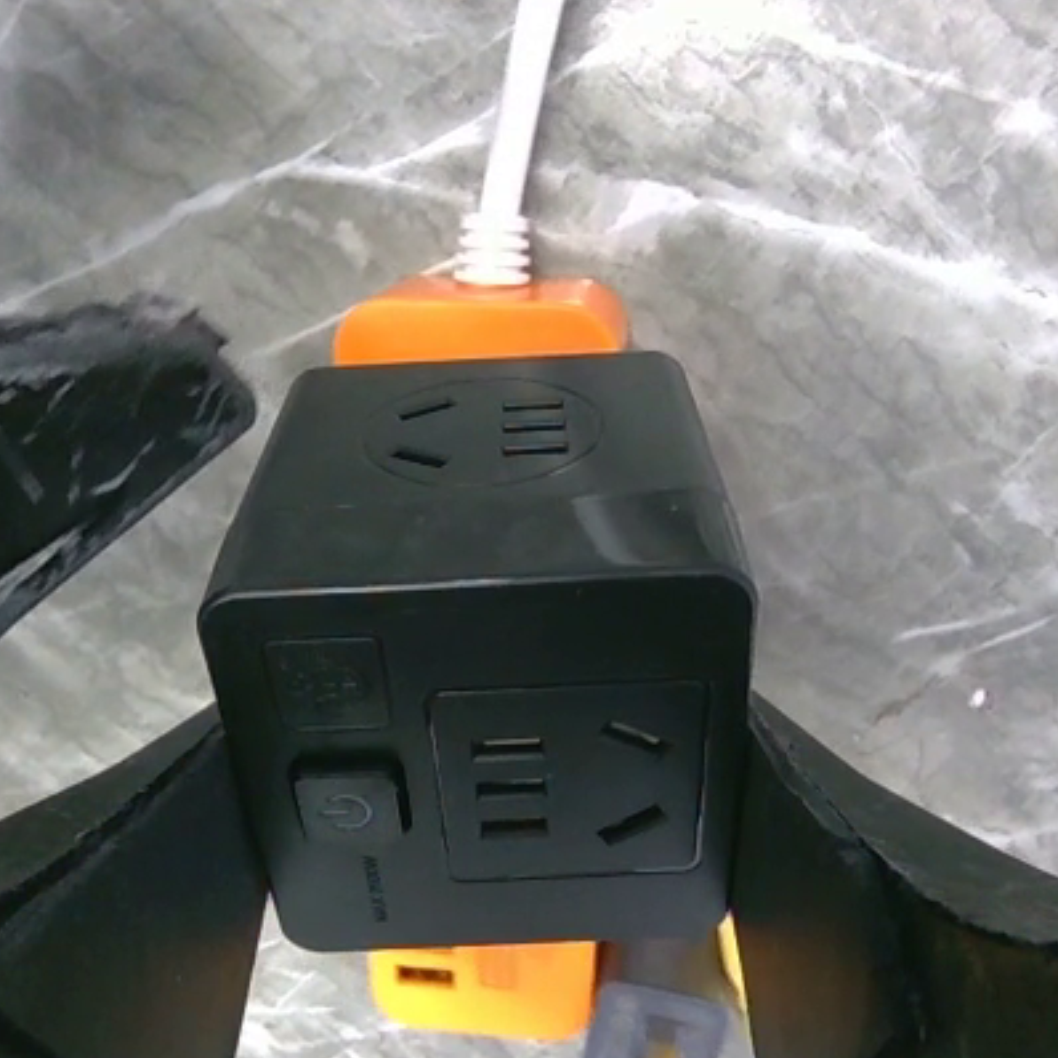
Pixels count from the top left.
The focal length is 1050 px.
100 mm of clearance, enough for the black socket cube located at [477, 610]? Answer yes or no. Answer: yes
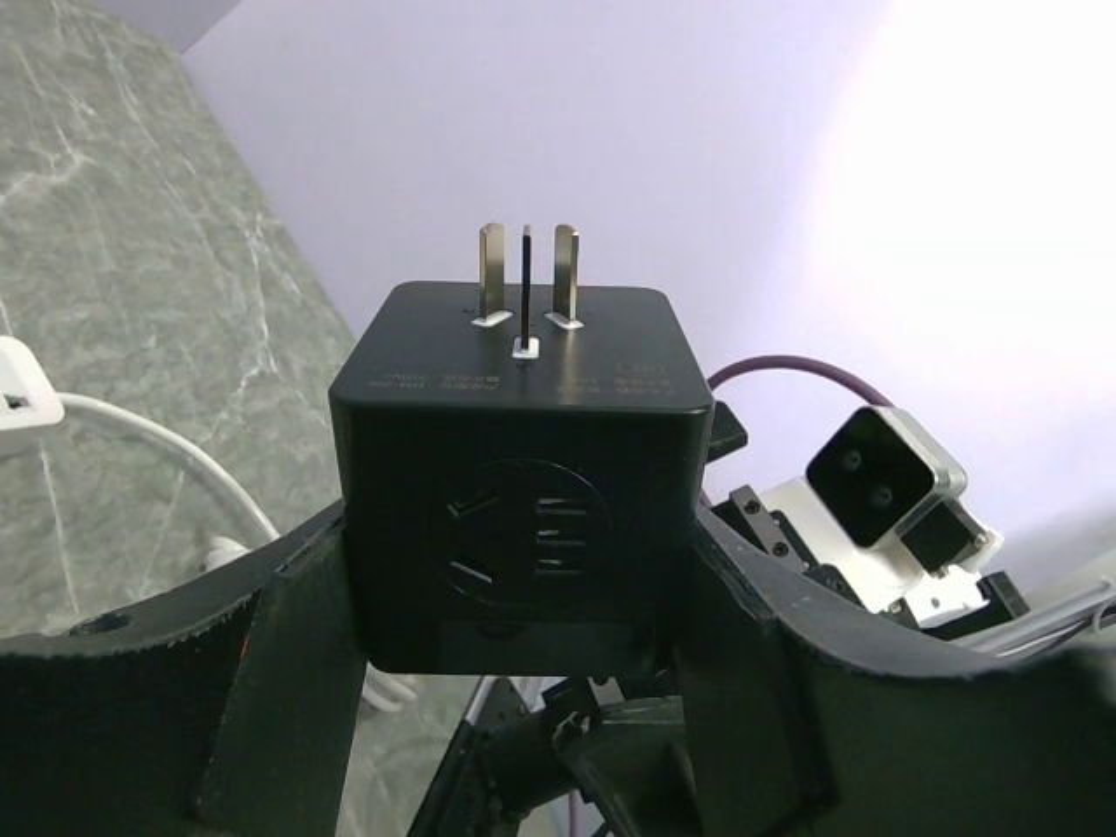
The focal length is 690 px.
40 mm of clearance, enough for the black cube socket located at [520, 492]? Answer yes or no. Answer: no
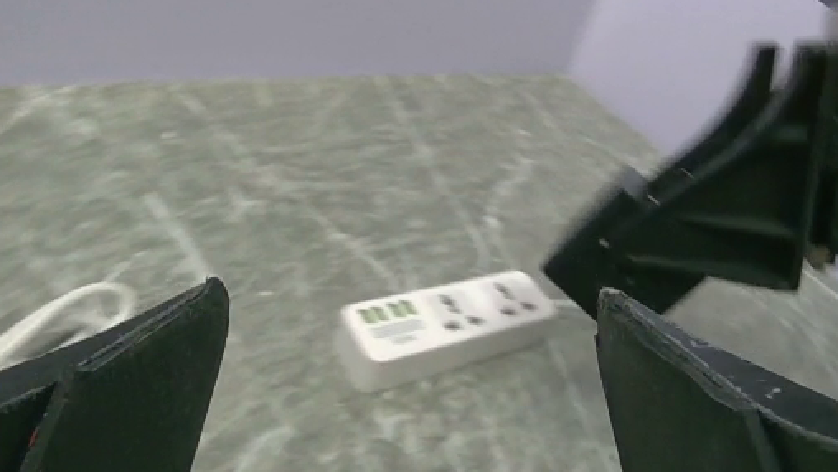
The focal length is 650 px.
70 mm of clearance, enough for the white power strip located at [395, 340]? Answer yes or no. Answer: yes
